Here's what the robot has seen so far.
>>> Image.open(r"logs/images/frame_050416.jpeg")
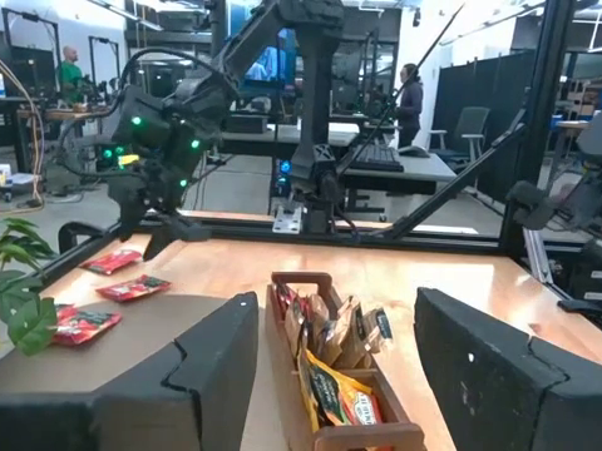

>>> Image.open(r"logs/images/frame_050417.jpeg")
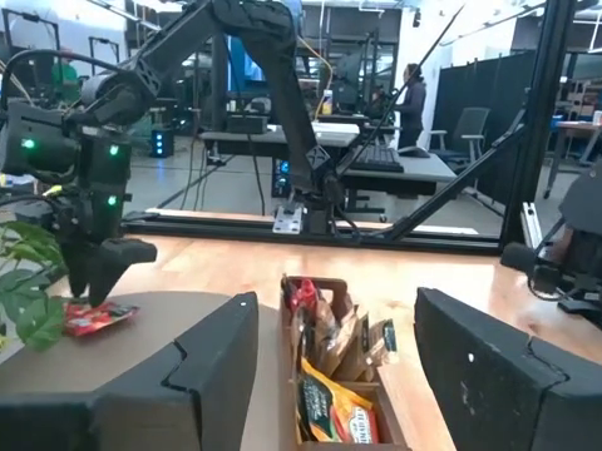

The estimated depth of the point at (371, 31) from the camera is 4.10 m.
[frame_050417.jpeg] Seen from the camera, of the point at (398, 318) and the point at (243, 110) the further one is the point at (243, 110).
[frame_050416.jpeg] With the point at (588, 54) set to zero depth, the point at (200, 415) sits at -4.00 m.
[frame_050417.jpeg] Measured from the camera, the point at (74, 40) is 4.08 m away.
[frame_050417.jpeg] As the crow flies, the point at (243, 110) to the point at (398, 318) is 0.98 m.
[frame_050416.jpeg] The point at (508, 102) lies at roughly 3.41 m from the camera.
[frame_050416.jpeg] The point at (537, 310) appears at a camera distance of 0.55 m.
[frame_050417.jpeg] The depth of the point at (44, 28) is 3.91 m.
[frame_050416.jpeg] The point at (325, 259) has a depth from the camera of 0.69 m.
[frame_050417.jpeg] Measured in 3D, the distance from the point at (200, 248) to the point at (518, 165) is 0.57 m.
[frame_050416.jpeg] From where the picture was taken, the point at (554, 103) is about 0.67 m away.
